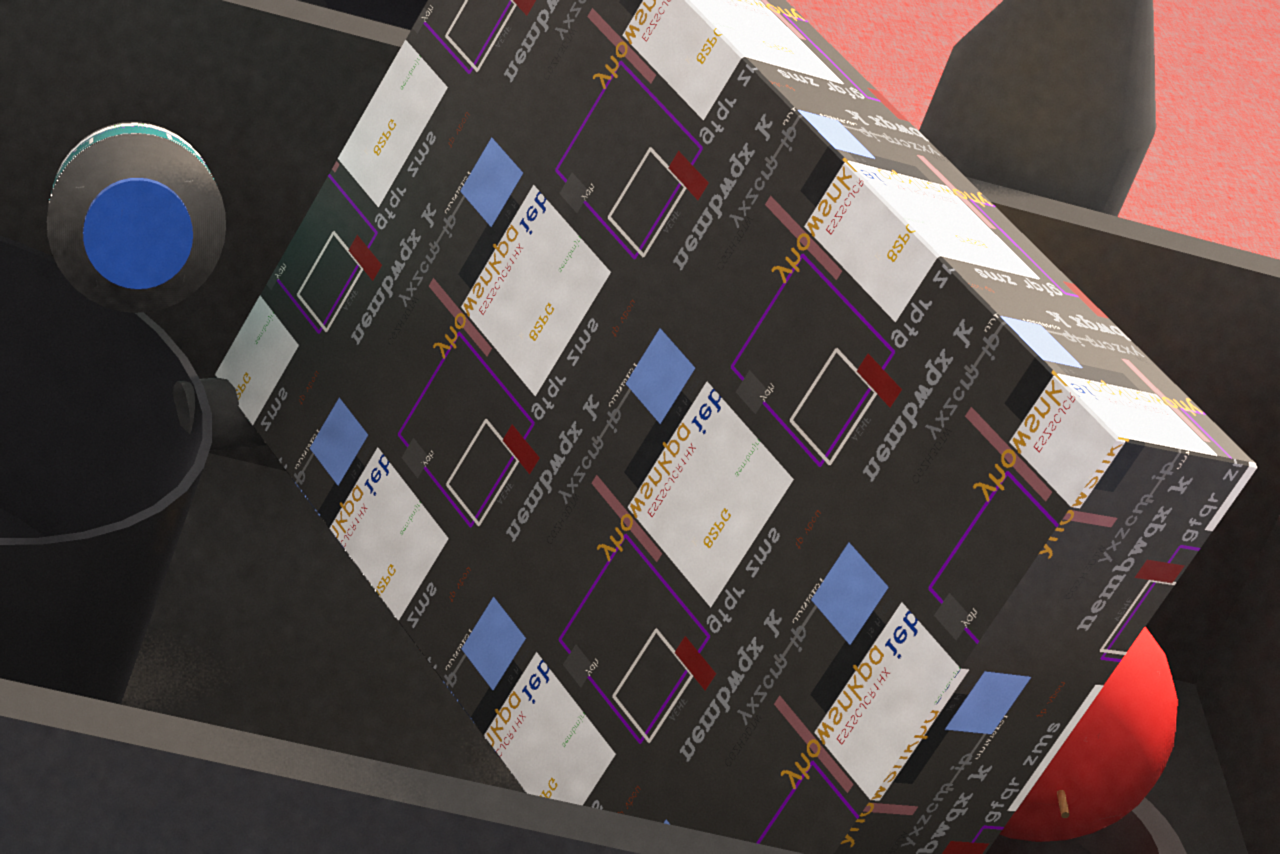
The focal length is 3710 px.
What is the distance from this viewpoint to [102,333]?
1152 mm

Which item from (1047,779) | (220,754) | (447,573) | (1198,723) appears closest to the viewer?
(220,754)

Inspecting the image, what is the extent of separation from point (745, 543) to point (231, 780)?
0.171 m

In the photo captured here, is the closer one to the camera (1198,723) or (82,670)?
(82,670)

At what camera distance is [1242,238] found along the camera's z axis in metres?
3.872

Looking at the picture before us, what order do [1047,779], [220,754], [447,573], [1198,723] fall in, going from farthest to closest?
[1198,723] > [1047,779] > [447,573] > [220,754]

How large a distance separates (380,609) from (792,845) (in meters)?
0.312

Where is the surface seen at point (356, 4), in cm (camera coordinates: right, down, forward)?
(-18.9, -28.1, 246.8)

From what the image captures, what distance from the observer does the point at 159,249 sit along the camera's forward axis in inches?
40.28

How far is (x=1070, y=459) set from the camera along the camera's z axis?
2.925 ft

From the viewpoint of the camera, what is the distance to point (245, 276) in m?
1.229

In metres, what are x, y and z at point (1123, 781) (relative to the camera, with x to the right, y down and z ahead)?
(0.151, 0.111, 1.156)

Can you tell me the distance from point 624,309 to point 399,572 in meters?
0.111

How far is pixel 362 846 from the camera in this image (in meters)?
0.869

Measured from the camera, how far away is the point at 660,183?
1.003 m

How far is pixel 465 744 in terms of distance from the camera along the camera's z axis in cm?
117.5

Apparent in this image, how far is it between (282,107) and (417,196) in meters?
0.138

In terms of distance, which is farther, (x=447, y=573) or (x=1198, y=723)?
(x=1198, y=723)

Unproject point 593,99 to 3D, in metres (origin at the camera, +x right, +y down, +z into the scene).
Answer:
(-0.013, -0.091, 1.025)

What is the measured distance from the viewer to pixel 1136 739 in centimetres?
115.2

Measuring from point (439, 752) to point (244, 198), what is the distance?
0.639 feet

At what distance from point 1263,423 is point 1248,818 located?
0.448ft
